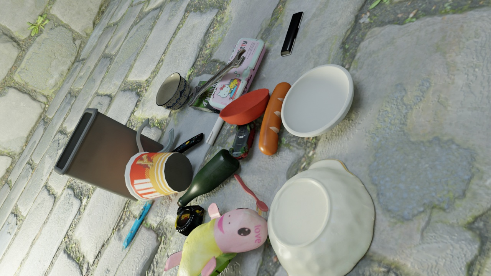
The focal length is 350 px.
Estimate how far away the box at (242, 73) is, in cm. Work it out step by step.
Endpoints: (256, 39), (219, 110)
Physical size ≈ 19.7 cm
Size in pixels = √((256 - 219)² + (110 - 39)²) = 80 px
Distance from the camera = focal length · physical size / size in pixels = 350 · 19.7 / 80 = 86.2 cm
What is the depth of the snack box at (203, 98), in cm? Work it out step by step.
Endpoints: (204, 81), (204, 111)
Physical size ≈ 8.3 cm
Size in pixels = 111 - 81 = 30 px
Distance from the camera = focal length · physical size / size in pixels = 350 · 8.3 / 30 = 96.8 cm
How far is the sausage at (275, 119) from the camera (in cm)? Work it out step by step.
Endpoints: (281, 82), (265, 155)
Physical size ≈ 15.3 cm
Size in pixels = √((281 - 265)² + (155 - 82)²) = 75 px
Distance from the camera = focal length · physical size / size in pixels = 350 · 15.3 / 75 = 71.4 cm
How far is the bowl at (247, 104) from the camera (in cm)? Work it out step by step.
Endpoints: (221, 118), (269, 91)
Physical size ≈ 12.1 cm
Size in pixels = √((269 - 221)² + (118 - 91)²) = 55 px
Distance from the camera = focal length · physical size / size in pixels = 350 · 12.1 / 55 = 77.0 cm
